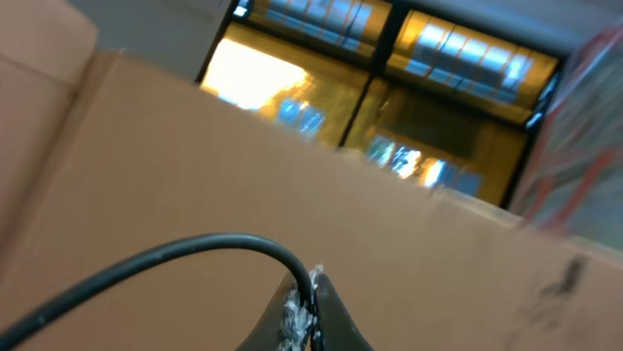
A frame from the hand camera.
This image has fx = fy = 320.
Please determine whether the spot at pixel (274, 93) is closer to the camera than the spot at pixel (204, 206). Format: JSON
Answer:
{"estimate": false}
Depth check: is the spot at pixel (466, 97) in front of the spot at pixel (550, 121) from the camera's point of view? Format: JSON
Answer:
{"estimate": false}
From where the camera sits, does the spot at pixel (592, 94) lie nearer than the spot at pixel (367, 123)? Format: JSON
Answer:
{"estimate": true}
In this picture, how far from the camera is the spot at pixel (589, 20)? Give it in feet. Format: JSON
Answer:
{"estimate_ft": 5.0}
